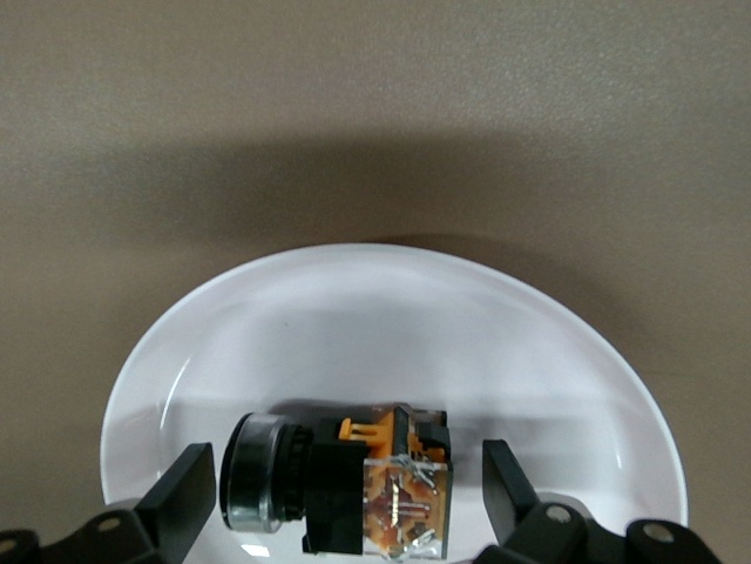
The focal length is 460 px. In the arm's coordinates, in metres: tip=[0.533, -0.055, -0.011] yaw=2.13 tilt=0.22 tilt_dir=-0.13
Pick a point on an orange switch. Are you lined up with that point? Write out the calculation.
Orange switch: pixel (353, 487)
Where the gripper would land: (348, 449)
Error right in the picture ≈ 0.008 m
Error up in the picture ≈ 0.011 m (measured parallel to the ground, though from here the point appears below the landing spot)
Picture right, in the arm's axes = (cos(yaw), sin(yaw)) = (cos(2.13), sin(2.13)) = (-0.531, 0.848)
Picture up, in the arm's axes = (-sin(yaw), cos(yaw)) = (-0.848, -0.531)
Move = error right * picture right + error up * picture up = 0.008 * (-0.531, 0.848) + 0.011 * (-0.848, -0.531) = (-0.014, 0.001) m
Goal = tip + move = (0.533, -0.055) + (-0.014, 0.001) = (0.519, -0.054) m
Length of the move = sqrt((-0.014)^2 + 0.001^2) = 0.014 m
Lined up (within 0.02 m)? 0.014 < 0.02, so yes
